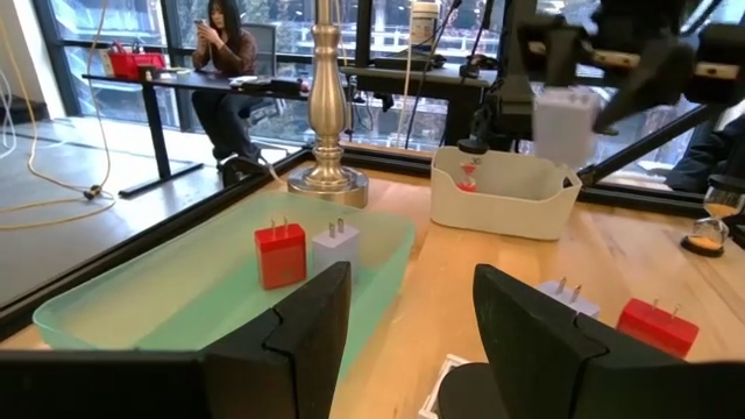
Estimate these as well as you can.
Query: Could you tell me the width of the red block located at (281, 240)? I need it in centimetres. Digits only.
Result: 4.7
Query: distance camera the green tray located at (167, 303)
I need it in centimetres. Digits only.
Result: 34.4
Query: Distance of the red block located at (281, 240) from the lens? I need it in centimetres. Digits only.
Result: 37.0
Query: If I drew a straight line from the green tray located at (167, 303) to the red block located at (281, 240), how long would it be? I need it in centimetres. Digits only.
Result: 11.7
